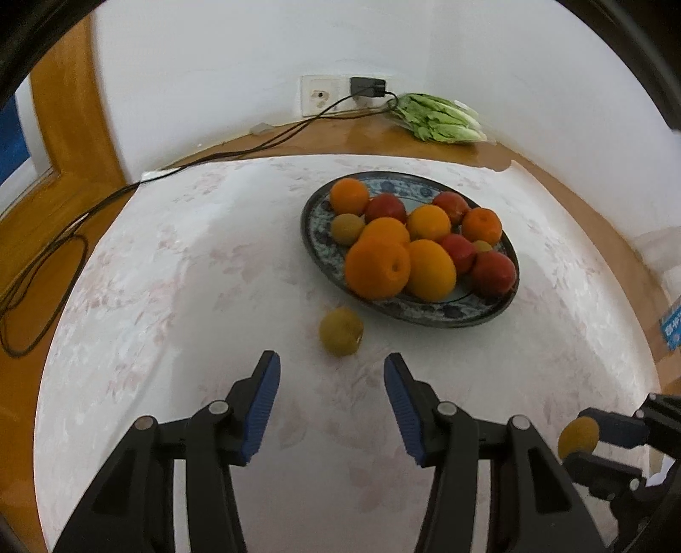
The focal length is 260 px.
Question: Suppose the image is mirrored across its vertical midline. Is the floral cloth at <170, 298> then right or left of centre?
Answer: Right.

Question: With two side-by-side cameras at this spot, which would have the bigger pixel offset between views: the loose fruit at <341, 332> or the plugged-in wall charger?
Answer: The loose fruit.

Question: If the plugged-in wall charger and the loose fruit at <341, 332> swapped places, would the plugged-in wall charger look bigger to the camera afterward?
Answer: Yes.

